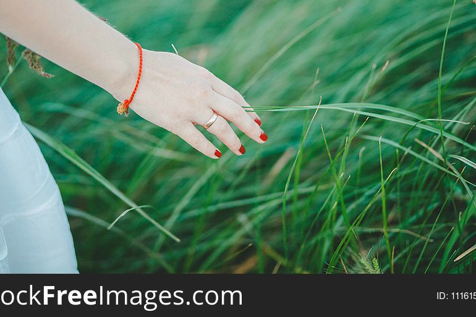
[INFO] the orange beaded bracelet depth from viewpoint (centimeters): 61.3
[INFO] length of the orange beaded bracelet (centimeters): 7.3
